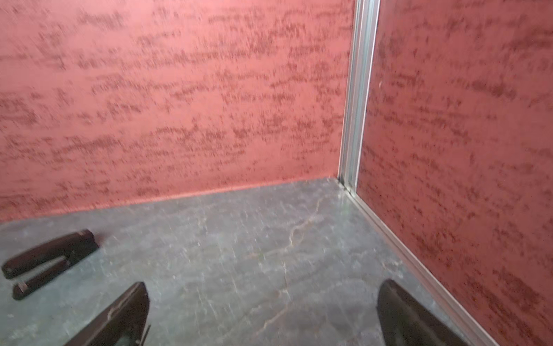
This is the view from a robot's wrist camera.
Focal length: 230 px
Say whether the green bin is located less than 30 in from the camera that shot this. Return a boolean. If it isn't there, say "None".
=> None
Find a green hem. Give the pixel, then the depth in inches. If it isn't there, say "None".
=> None
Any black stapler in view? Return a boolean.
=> True
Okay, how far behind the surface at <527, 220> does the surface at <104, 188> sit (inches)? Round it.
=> 8 in.
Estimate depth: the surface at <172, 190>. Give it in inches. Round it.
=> 20 in.
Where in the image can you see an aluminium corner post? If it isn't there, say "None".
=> <359, 66>
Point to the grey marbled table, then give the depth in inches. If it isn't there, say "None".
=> <255, 234>, 16 in
